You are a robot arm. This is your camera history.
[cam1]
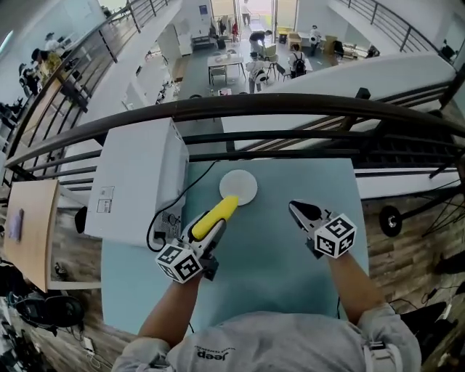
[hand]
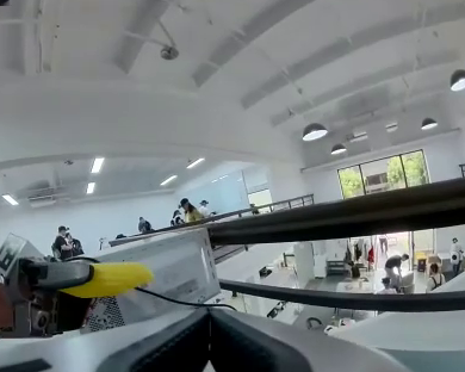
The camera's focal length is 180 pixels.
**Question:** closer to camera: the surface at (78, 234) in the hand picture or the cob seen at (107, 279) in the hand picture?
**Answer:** cob seen at (107, 279) in the hand picture

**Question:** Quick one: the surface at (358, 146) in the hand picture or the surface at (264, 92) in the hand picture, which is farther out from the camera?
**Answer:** surface at (358, 146) in the hand picture

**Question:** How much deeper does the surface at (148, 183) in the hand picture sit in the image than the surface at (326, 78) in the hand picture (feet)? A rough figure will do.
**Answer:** 6

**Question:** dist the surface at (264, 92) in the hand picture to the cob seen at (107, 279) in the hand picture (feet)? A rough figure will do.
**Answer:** 15

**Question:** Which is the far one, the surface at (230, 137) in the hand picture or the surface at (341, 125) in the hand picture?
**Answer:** surface at (341, 125) in the hand picture

